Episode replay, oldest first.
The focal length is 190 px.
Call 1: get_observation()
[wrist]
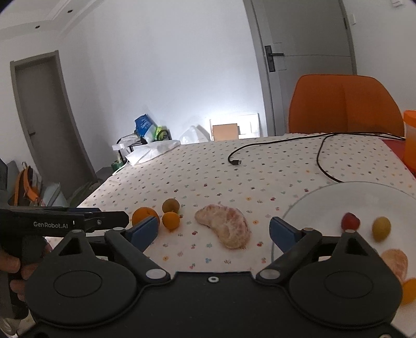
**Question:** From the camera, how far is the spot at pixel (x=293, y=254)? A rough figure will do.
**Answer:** 7 cm

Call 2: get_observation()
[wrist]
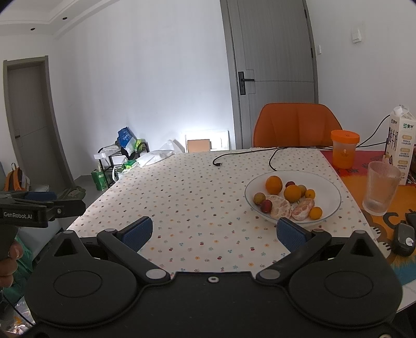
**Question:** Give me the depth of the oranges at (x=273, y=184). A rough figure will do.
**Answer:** 42 cm

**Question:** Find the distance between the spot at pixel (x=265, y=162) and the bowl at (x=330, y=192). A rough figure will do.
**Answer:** 29 cm

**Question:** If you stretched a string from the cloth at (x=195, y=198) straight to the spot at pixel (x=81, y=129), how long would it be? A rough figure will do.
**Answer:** 249 cm

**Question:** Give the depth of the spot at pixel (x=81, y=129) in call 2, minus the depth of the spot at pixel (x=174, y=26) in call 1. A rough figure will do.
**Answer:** 75 cm

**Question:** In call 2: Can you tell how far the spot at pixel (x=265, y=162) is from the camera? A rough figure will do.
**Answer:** 63 cm

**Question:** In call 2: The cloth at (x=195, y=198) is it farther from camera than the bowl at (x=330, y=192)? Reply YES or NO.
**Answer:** YES

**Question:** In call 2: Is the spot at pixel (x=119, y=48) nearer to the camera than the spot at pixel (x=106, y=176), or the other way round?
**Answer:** The spot at pixel (x=119, y=48)

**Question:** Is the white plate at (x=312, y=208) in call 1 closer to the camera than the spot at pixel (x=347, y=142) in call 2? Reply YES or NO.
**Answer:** YES

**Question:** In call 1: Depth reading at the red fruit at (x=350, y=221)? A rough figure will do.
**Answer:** 17 cm

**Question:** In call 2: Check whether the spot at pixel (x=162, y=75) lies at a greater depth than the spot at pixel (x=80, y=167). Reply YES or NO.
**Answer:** NO

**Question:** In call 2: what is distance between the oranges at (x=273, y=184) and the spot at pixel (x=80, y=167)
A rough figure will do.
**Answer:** 292 cm

